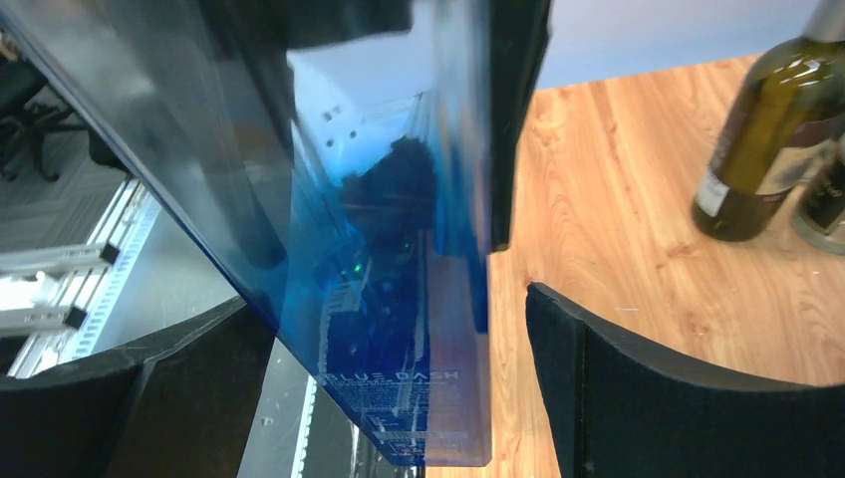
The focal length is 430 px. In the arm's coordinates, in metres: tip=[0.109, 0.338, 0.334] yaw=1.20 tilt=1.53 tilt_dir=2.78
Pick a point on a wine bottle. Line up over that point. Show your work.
Wine bottle: at (787, 112)
Where the gripper would land: (474, 464)
Gap right in the picture ≈ 0.276 m
Gap up in the picture ≈ 0.205 m
Picture right, in the arm's axes = (cos(yaw), sin(yaw)) = (cos(1.20), sin(1.20)) = (0.362, 0.932)
Picture up, in the arm's axes = (-sin(yaw), cos(yaw)) = (-0.932, 0.362)
Move = gap right × picture right + gap up × picture up = 0.276 × (0.362, 0.932) + 0.205 × (-0.932, 0.362) = (-0.091, 0.331) m
New position = tip + move = (0.109, 0.338) + (-0.091, 0.331) = (0.018, 0.669) m
Distance to move = √((-0.091)² + 0.331²) = 0.343 m
Lined up before the move (within 0.02 m)? 0.343 ≥ 0.02, so no
